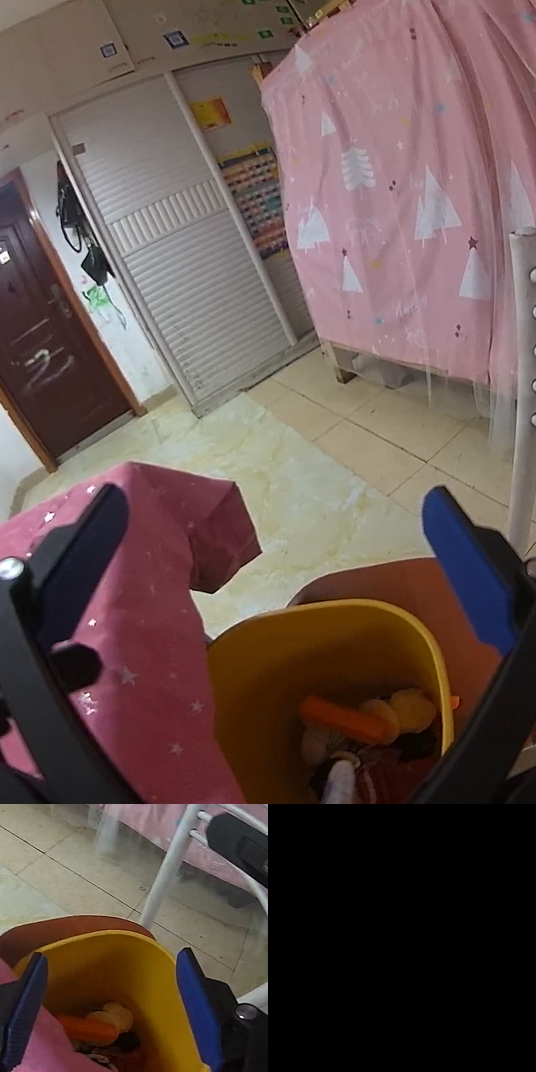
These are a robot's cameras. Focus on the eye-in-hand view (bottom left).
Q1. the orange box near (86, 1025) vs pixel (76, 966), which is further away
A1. the orange box near (86, 1025)

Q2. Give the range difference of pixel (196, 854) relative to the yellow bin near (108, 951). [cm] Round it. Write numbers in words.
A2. seventy-one centimetres

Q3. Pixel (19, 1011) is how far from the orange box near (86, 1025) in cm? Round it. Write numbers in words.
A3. thirty-six centimetres

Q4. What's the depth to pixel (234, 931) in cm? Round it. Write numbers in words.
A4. one hundred twenty-eight centimetres

